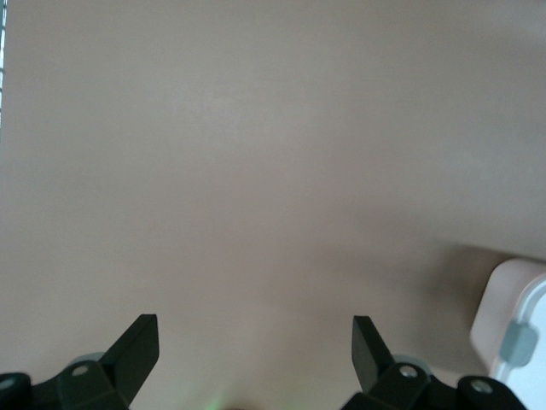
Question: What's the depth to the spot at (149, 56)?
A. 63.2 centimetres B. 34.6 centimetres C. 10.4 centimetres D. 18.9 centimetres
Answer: A.

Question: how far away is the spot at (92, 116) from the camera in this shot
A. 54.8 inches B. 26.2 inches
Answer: B.

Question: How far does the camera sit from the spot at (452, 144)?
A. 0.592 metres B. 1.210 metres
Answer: A.

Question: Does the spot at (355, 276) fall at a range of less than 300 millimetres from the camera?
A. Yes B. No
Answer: B.

